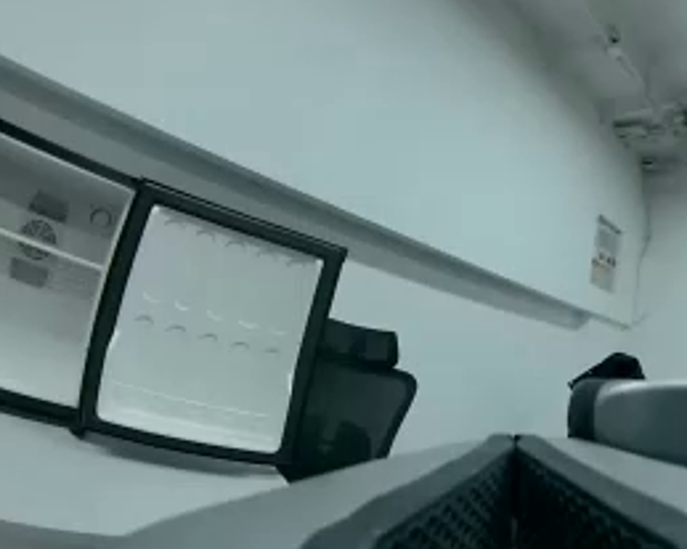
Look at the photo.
What's the depth to pixel (611, 481)? Approx. 7 cm
What's the depth to pixel (619, 107)? Approx. 241 cm
What's the depth to pixel (629, 391)? Approx. 10 cm
What's the depth to pixel (303, 171)? Approx. 155 cm
What's the depth to pixel (611, 168)? Approx. 256 cm
